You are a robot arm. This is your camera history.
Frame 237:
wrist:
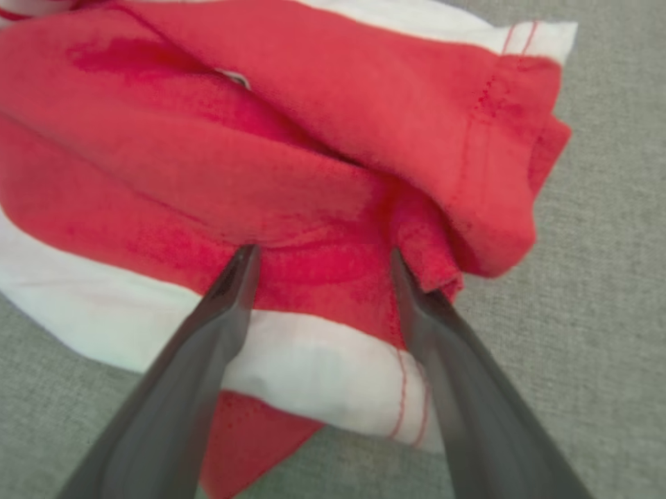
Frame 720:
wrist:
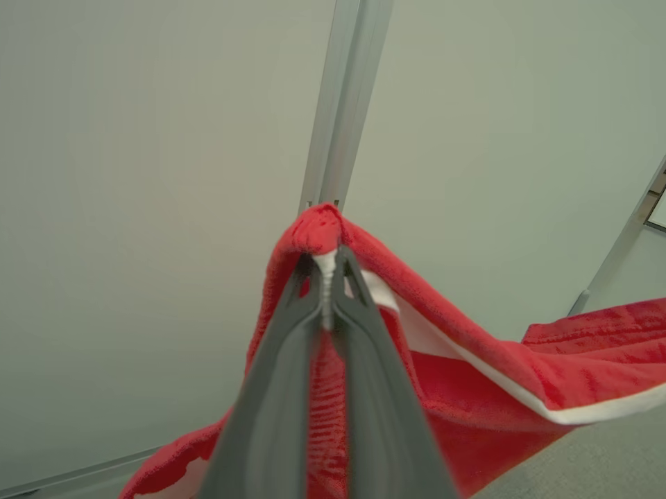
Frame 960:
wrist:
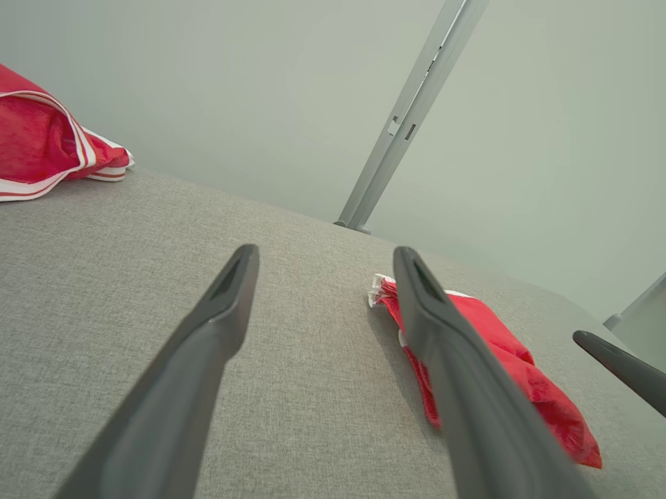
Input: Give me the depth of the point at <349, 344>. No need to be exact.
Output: The point at <349, 344> sits about 284 millimeters away.
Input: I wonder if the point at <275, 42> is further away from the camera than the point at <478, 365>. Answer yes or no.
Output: Yes.
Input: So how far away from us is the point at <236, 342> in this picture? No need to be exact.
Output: 83 millimeters.
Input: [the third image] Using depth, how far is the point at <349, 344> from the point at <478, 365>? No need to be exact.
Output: It's about 222 millimeters.
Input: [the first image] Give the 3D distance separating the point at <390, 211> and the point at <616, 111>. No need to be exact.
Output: I get 102 millimeters.
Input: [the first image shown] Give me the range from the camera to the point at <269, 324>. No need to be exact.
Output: 93 millimeters, roughly.
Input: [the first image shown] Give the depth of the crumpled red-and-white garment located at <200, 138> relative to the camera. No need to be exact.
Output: It's 82 millimeters away.
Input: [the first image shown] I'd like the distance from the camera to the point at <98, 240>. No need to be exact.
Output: It's 92 millimeters away.
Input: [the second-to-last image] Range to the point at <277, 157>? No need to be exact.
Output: Looks like 397 millimeters.
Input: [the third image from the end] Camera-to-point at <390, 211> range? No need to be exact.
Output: 92 millimeters or so.
